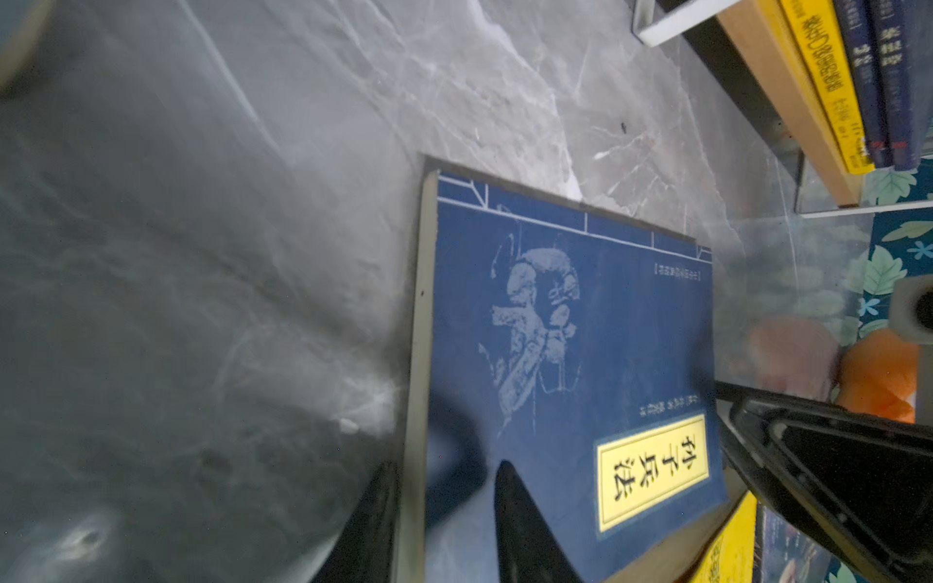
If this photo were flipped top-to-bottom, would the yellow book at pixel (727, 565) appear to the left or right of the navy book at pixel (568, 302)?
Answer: right
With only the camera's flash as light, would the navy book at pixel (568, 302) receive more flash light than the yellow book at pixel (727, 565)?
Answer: yes
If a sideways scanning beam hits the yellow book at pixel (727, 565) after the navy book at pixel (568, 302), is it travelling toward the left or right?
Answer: right
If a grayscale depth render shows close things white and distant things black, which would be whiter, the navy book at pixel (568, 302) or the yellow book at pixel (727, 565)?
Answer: the navy book
